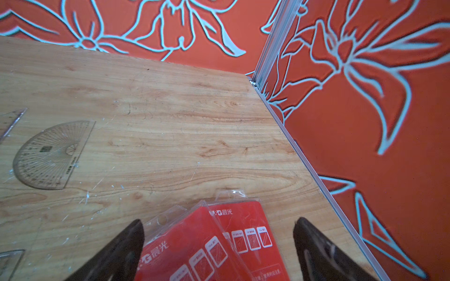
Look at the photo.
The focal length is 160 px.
To reach the ruler set pouch @ [238, 211], the hand has to go right.
The camera depth at the ruler set pouch @ [238, 211] is 18.2 cm.
